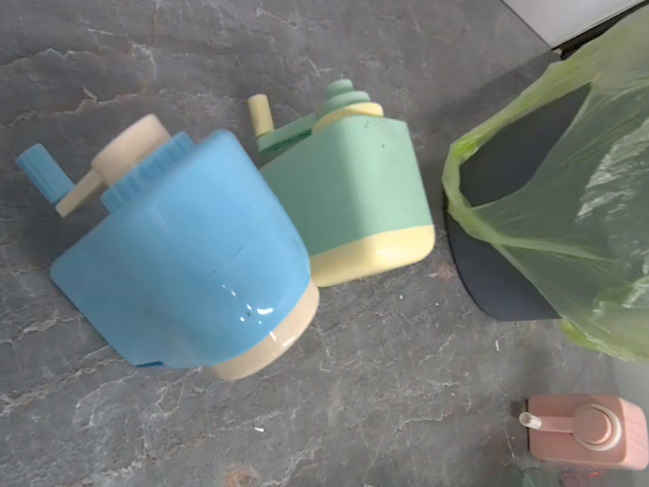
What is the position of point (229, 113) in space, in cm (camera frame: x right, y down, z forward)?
(-5.3, -6.6, 25.8)

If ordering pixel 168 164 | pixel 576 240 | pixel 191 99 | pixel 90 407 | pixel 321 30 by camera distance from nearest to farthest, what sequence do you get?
pixel 168 164 → pixel 90 407 → pixel 191 99 → pixel 576 240 → pixel 321 30

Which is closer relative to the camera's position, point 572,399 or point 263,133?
point 263,133

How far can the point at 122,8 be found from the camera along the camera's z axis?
8.82 inches

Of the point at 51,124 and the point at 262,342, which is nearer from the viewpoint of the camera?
the point at 262,342

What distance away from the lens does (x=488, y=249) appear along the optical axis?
376mm

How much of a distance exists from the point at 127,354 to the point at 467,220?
0.251m

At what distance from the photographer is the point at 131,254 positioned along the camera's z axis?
13.1 cm

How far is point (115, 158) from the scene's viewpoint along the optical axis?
13.5 centimetres

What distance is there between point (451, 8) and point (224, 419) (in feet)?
1.469

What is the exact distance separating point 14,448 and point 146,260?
8.9 centimetres

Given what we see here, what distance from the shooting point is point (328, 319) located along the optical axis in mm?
280

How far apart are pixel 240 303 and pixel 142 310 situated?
0.034 m

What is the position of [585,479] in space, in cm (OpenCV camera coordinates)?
(28.2, 24.2, 50.9)

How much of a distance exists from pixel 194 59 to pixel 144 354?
15.3cm

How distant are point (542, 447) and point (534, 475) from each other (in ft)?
0.087

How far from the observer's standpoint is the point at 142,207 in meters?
0.126

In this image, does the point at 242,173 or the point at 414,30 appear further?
the point at 414,30

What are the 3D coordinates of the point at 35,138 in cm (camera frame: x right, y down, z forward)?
(-11.7, -3.9, 18.1)

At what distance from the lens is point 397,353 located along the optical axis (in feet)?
1.050

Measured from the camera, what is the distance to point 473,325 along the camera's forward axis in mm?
403

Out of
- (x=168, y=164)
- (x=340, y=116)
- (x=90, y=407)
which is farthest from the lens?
(x=340, y=116)

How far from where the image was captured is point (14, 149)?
17.5 centimetres
